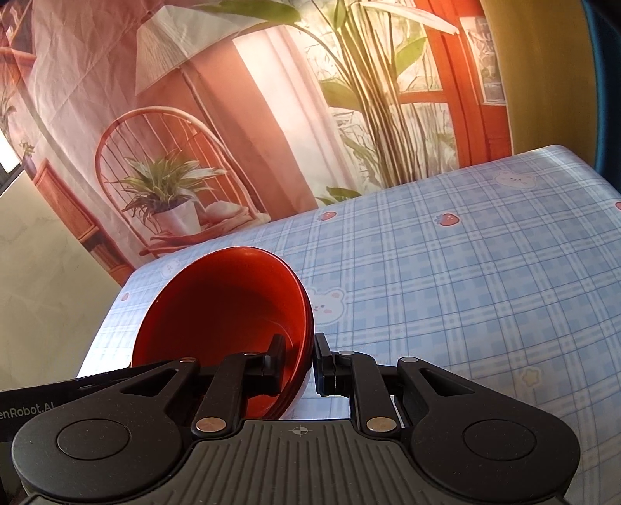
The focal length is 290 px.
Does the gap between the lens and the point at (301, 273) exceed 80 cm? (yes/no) No.
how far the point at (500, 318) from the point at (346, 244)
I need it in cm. About 21.7 cm.
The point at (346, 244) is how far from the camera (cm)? About 37.7 cm.
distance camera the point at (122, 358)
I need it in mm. About 417 mm.
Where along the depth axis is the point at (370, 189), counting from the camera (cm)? About 53.2 cm.
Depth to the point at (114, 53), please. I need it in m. About 0.362 m.
